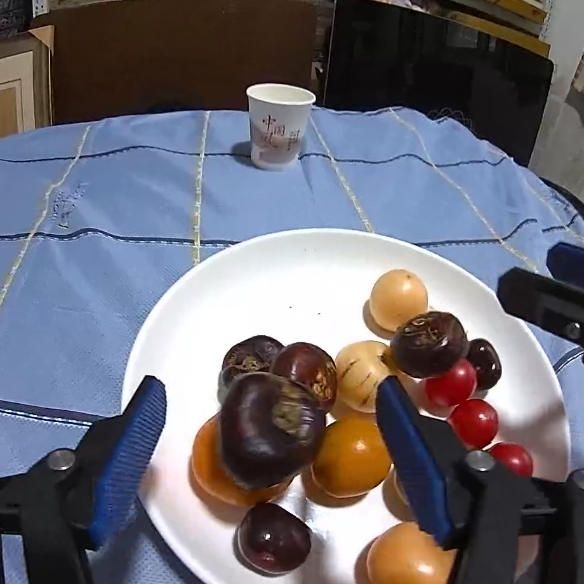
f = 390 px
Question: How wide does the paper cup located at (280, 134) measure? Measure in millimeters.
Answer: I'd put it at 59 millimeters.

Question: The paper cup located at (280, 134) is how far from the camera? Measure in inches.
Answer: I'd say 15.0 inches.

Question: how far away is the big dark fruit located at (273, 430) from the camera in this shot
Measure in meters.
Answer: The big dark fruit located at (273, 430) sits about 0.131 meters away.

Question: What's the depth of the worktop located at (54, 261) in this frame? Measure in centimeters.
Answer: The worktop located at (54, 261) sits about 27.8 centimeters away.

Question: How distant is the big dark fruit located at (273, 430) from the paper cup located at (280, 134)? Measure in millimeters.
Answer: Straight line: 324 millimeters.

